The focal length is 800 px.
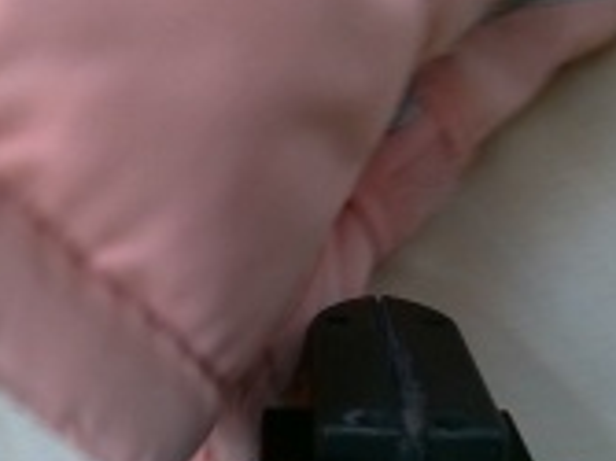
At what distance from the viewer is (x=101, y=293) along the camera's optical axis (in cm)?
7.1

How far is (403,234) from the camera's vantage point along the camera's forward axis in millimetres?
121

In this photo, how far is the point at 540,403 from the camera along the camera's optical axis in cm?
11.7

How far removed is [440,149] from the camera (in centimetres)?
12.3

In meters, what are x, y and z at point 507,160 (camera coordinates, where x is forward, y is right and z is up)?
(0.135, 0.033, 0.011)

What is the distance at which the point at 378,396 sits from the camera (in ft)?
0.249

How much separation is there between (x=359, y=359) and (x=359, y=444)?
14mm

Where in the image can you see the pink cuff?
[75, 101]

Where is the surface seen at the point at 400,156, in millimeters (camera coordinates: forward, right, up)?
(116, 13, 10)

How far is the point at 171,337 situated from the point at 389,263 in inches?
2.18

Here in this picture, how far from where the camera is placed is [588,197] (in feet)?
0.424

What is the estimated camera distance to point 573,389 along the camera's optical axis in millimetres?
117

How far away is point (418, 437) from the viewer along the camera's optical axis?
0.070 m

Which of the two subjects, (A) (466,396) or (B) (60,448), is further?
(B) (60,448)

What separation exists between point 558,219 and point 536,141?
0.015m
